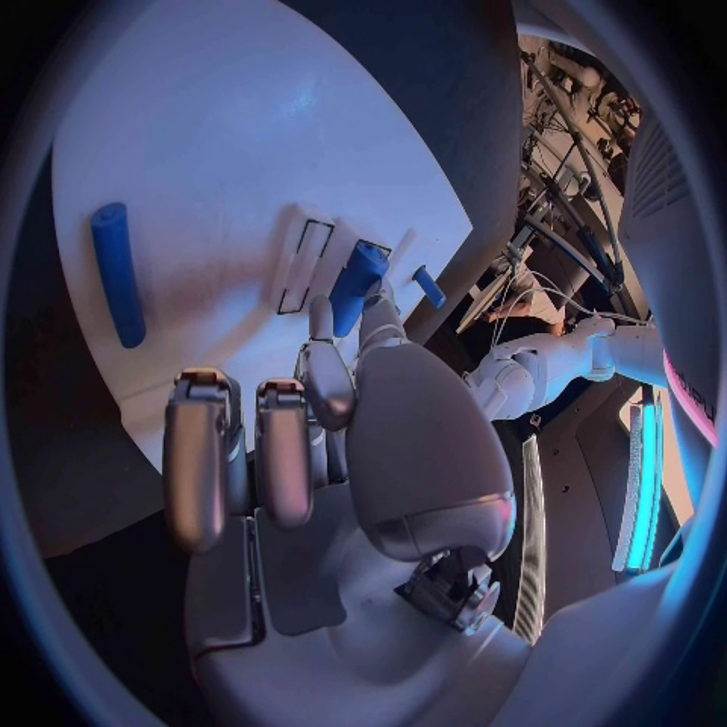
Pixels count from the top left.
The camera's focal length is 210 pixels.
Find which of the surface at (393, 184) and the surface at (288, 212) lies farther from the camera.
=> The surface at (393, 184).
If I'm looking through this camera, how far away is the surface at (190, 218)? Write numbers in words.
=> Sixty millimetres.
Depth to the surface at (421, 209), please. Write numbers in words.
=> One hundred fifty-eight millimetres.
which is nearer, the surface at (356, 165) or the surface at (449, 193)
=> The surface at (356, 165).
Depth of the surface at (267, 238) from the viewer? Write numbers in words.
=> Ninety-four millimetres.
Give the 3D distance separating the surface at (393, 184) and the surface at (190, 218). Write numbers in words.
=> One hundred twenty-three millimetres.
